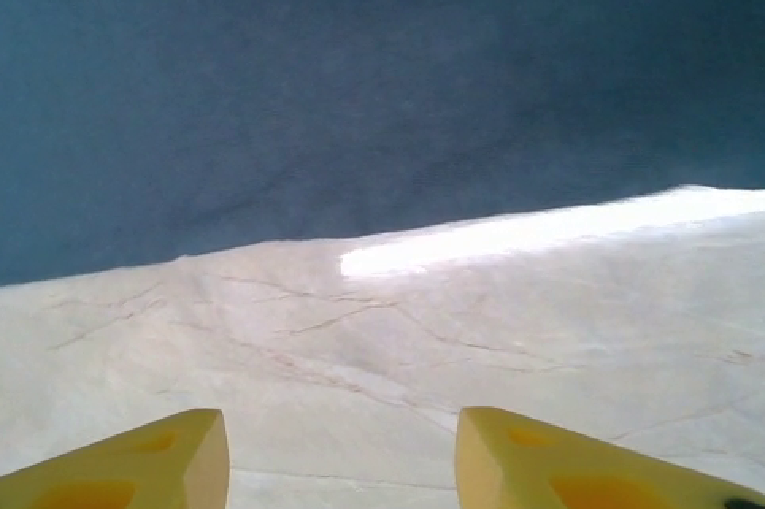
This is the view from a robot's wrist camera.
Question: Tell me how far into the scene the blue cloth at pixel <162, 40> sits, measured from the camera.
1) 7.7 cm
2) 15.4 cm
Answer: 2

Question: Lateral shift needed to align the end effector with the blue cloth at pixel <162, 40>?
1) left: 4.3 cm
2) right: 4.3 cm
Answer: 1

Question: up or down in the cam view to aim at the blue cloth at pixel <162, 40>
1) down
2) up
Answer: 2

